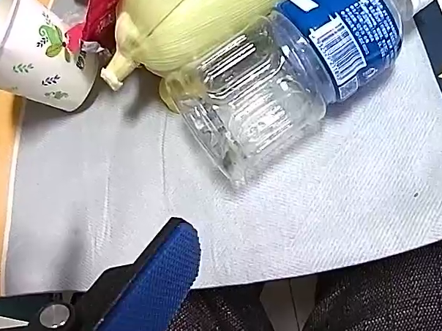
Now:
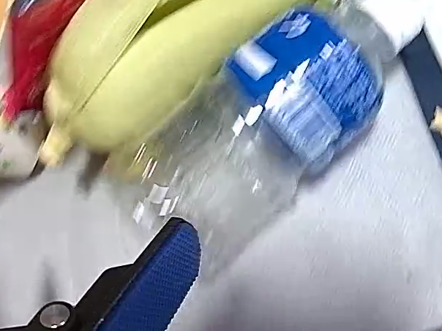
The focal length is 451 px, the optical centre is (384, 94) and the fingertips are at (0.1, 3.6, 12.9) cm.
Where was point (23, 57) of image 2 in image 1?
out of view
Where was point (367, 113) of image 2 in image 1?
[389, 54]
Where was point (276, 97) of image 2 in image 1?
[317, 30]
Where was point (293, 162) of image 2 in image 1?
[327, 84]
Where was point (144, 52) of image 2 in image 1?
out of view
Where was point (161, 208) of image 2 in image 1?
[203, 133]
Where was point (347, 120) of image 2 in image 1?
[372, 58]
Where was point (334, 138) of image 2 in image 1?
[361, 68]
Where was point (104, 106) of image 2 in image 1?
[169, 33]
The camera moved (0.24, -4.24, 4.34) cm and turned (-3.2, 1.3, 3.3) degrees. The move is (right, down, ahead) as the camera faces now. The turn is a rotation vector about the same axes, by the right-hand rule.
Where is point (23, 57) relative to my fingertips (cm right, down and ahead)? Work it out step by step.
In image 1: out of view, so can't triangulate
Depth ~ 15.6 cm
Right of the camera ~ -16.5 cm
Down from the camera ~ -1.7 cm
Offset = (right, down, depth) - fingertips = (-16.5, -1.7, 15.6) - (0.1, 3.6, 12.9) = (-16.6, -5.3, 2.7) cm
Would the fingertips close on that exact spot? no
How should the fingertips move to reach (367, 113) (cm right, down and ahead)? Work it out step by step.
In image 1: (389, 54)
Lens distortion: small
Corrected for the turn = (389, 54) rotated by (3.2, -1.3, -3.3) degrees = (376, 29)
Shift in y = 29 - 113 = -84 px
Pixels from centre = 29 - 94 = -65 px
Depth = (focal length * move down - pixels from centre * move ahead) / shift = (451 * (-4.24) - (-65) * 4.34) / (-84) = (-1912.24 - (-282.1)) / (-84) = -1630.14 / (-84) = 19.4 cm
Right of the camera = (x - centre x) * depth / focal length = (367 - 384) * 19.4 / 451 = -0.7 cm
Down from the camera = (y - centre y) * depth / focal length = (113 - 94) * 19.4 / 451 = 0.8 cm
Offset = (right, down, depth) - fingertips = (-0.7, 0.8, 19.4) - (0.1, 3.6, 12.9) = (-0.8, -2.8, 6.5) cm
Would the fingertips close on that exact spot? no
